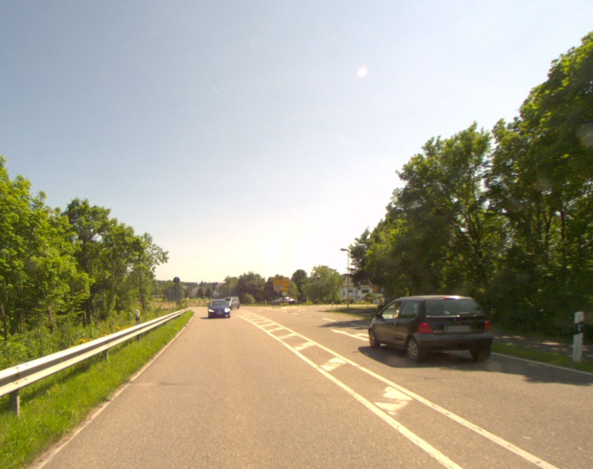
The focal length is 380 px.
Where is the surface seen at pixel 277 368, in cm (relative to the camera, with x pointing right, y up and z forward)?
(-45, -297, 823)

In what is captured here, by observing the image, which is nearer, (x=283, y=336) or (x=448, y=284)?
(x=283, y=336)

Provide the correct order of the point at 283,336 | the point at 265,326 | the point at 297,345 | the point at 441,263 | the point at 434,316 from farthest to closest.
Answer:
the point at 441,263
the point at 265,326
the point at 283,336
the point at 297,345
the point at 434,316

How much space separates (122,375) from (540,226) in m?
20.6

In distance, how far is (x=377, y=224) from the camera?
5051 cm

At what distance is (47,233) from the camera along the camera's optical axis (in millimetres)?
16704

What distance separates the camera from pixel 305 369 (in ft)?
26.9

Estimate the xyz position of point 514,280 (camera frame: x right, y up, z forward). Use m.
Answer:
(10.31, -2.46, 21.12)

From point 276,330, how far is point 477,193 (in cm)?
1441

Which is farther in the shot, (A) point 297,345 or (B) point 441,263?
(B) point 441,263

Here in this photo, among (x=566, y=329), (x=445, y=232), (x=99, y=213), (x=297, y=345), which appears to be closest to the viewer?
(x=297, y=345)

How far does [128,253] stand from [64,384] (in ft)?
86.2

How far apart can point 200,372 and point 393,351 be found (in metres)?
4.68

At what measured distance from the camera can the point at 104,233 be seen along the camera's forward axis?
27969 millimetres

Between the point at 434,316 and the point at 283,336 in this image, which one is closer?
the point at 434,316

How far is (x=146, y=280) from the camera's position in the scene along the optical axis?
155ft

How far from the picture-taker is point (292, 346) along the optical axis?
11792mm

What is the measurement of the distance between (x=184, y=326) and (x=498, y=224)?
19.0 m

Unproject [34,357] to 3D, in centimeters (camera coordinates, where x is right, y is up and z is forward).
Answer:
(-830, -377, 1037)

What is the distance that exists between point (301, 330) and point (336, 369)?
909 cm

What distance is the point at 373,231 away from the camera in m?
47.7

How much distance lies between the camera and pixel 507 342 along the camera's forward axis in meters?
7.30

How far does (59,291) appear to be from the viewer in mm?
15540
